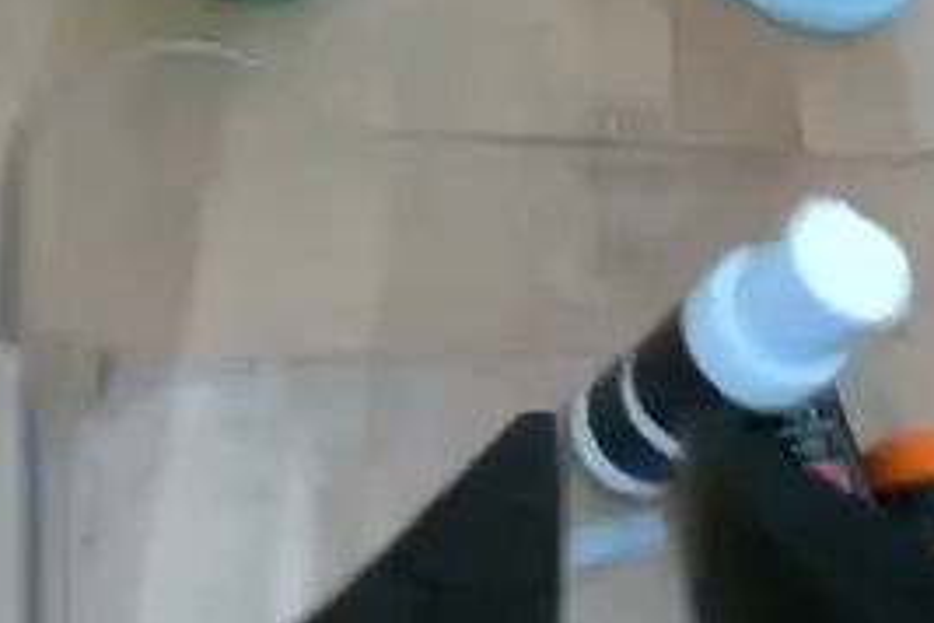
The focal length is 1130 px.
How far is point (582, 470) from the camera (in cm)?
29.2
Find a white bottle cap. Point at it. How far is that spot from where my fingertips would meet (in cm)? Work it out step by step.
Where the fingertips would meet: at (615, 454), depth ≈ 10.9 cm
White bottle cap: at (816, 288), depth ≈ 21.1 cm
Forward = object depth − fingertip depth = 21.1 − 10.9 = 10.2 cm
Right of the fingertips ≈ 4.7 cm
Down from the fingertips ≈ -1.4 cm
Straight-line distance = √(forward² + right² + down²) = √(10.2² + 4.7² + (-1.4)²) = 11.3 cm
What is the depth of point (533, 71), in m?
0.351
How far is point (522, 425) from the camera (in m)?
0.100
